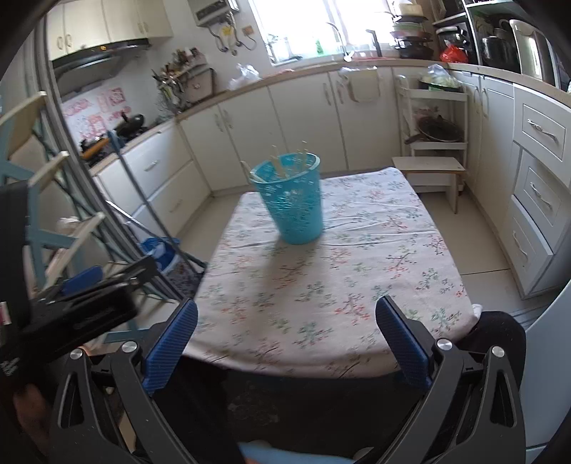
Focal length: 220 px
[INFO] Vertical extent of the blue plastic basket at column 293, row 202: 15.3 cm.
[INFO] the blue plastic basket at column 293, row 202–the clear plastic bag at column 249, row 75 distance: 139.0 cm.
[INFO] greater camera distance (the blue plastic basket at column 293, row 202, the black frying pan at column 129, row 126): The black frying pan.
